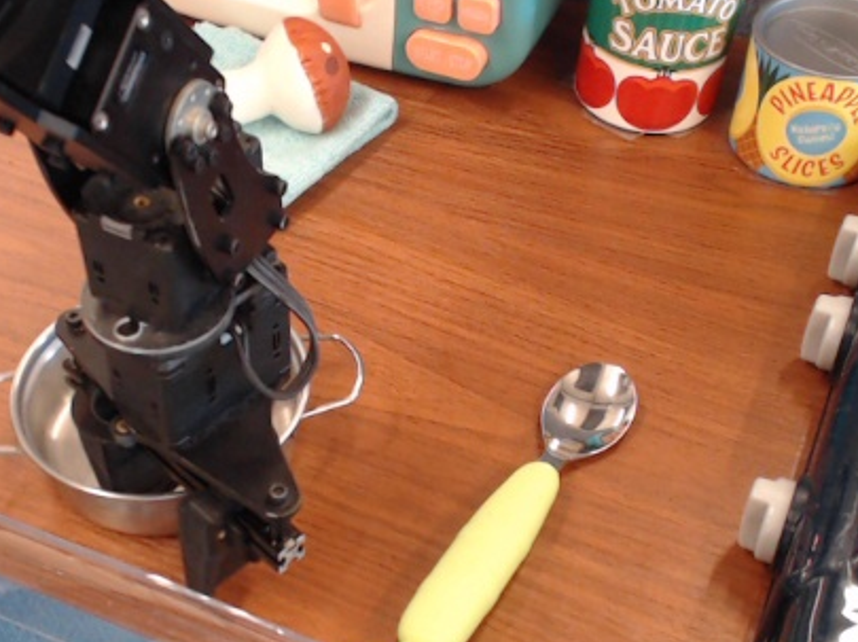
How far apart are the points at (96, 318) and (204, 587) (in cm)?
10.3
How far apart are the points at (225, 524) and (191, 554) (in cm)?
2.3
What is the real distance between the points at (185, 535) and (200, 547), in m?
0.007
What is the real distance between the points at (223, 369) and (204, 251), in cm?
5.8
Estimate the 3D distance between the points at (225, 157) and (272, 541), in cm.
11.7
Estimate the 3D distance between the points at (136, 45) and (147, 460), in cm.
18.8
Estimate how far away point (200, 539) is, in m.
0.369
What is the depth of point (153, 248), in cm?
30.6
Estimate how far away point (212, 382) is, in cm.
35.5
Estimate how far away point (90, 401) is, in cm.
38.9
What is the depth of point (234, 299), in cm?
34.1
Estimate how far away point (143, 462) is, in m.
0.413
